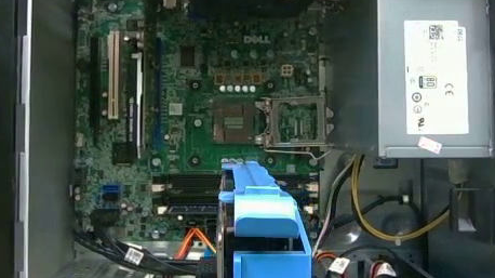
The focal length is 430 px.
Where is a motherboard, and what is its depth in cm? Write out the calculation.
Pixel: (185, 93)
Opposite edges: (77, 117), (327, 123)
Size in the image = sqrt((327 - 77)^2 + (123 - 117)^2) = 250 px
Real size ≈ 24.4 cm
Distance from the camera = focal length * real size / size in the image = 430 * 24.4 / 250 = 42.0 cm
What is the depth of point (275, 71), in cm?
43.0
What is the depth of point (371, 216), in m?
0.436
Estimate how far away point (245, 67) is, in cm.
43.1
